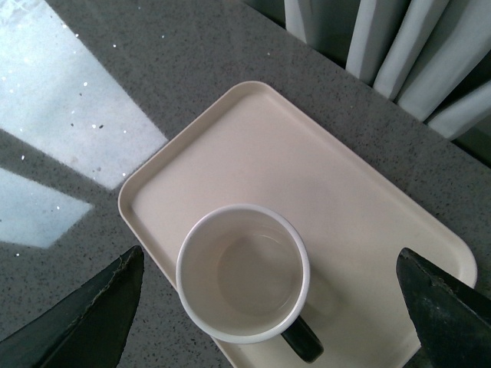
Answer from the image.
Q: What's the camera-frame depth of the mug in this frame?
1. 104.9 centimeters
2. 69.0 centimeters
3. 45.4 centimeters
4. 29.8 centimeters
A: 4
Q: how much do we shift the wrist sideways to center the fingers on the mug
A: 1.1 centimeters to the left
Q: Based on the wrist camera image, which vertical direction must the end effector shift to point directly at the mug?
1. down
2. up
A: 1
